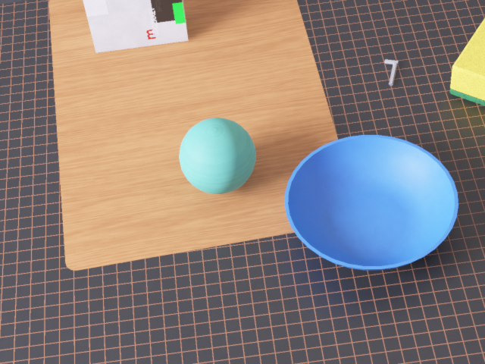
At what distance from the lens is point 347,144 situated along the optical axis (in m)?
0.960

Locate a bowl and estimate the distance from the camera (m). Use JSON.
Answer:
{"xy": [371, 202], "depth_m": 0.950}

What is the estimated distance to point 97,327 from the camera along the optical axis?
0.893 meters

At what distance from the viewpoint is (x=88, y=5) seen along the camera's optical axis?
3.473 feet

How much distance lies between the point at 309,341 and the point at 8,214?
1.005 feet

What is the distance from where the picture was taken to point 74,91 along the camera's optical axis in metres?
1.074

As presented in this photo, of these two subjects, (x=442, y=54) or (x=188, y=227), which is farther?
(x=442, y=54)

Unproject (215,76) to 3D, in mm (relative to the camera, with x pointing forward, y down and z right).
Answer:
(1072, -105, -27)

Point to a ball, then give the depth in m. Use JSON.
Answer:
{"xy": [217, 155], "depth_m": 0.924}

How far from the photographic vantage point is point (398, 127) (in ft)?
3.313

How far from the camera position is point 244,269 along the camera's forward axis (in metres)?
0.919

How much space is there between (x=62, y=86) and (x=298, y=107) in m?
0.241

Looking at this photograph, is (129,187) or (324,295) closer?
(324,295)

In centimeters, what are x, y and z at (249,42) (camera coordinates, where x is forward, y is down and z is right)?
(110.0, -14.3, 0.7)

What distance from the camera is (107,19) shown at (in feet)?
3.525

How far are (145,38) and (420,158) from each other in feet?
1.069

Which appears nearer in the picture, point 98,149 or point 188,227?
point 188,227

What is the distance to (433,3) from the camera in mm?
1118

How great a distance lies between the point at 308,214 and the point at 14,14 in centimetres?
43.1
